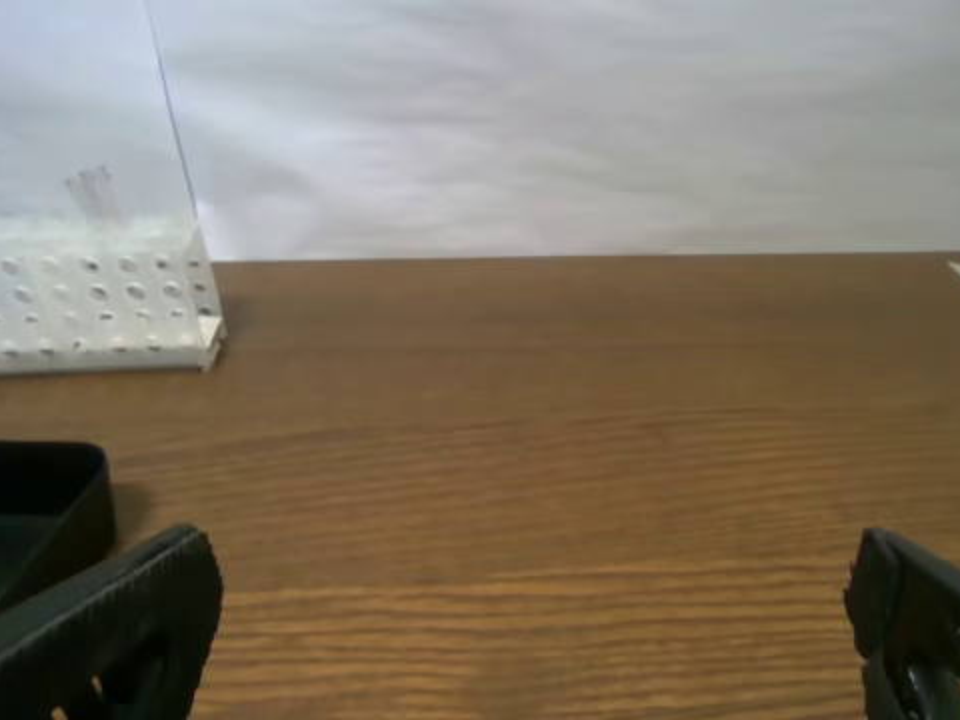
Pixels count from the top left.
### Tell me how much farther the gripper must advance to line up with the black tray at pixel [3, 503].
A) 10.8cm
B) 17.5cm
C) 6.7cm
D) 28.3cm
B

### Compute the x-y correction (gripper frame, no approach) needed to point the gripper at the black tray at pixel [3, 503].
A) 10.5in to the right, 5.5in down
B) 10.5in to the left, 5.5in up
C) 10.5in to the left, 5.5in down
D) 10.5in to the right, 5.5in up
C

